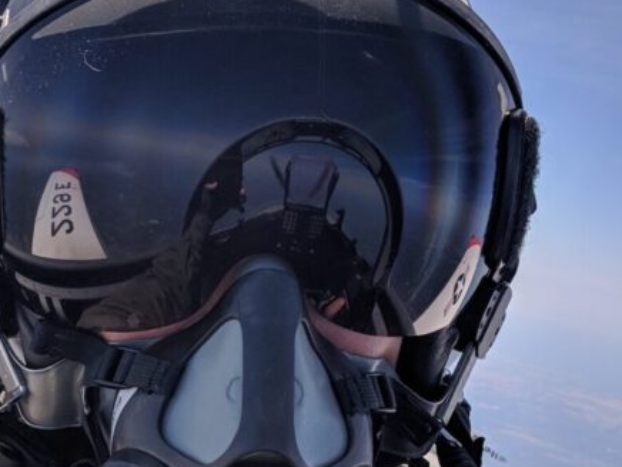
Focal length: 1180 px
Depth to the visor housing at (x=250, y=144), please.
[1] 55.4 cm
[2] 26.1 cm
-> [1]
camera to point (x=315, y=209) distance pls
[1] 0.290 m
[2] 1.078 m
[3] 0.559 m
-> [3]
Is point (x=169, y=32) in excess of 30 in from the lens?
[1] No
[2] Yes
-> [1]
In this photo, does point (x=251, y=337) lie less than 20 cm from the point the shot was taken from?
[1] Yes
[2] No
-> [2]
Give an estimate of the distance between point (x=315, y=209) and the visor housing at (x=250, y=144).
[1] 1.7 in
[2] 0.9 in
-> [1]
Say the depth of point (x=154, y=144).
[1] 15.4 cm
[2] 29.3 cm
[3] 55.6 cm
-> [3]
